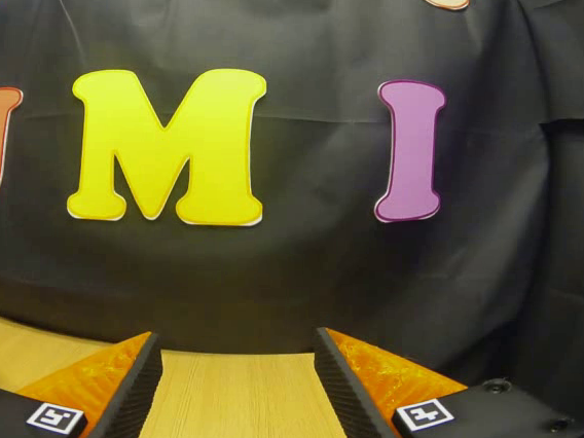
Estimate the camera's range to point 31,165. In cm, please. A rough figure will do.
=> 47 cm
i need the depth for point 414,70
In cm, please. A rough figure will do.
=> 59 cm
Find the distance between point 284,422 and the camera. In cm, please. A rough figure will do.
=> 46 cm
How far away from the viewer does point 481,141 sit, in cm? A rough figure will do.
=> 63 cm
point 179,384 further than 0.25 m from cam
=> yes
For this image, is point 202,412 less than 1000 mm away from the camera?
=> yes
